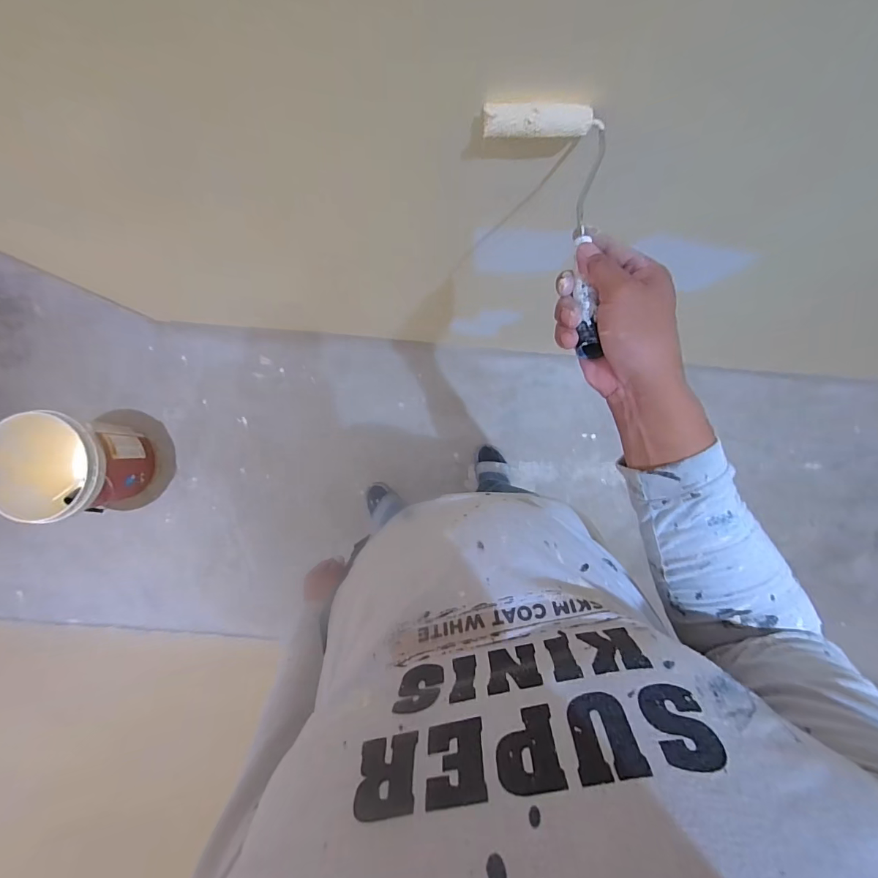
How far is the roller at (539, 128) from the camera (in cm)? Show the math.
Endpoints: (577, 103), (577, 356)
Actual span: about 23.0 cm
Span in pixels = 356 - 103 = 253 px
Focal length: about 410 px
Distance from the camera = focal length * actual span / span in pixels = 410 * 23.0 / 253 = 37.3 cm
